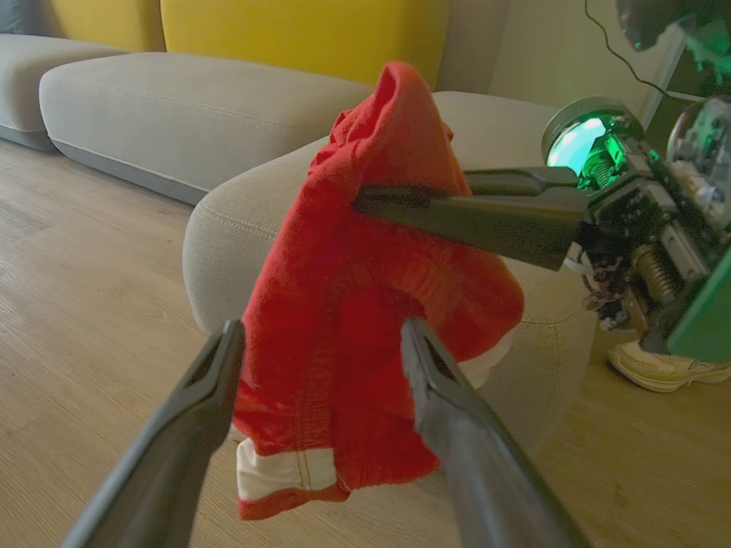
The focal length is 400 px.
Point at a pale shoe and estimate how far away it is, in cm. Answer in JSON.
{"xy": [664, 370], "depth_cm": 74.2}
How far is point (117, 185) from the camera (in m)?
1.349
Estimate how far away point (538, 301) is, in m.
0.415
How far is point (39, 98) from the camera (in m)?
1.335
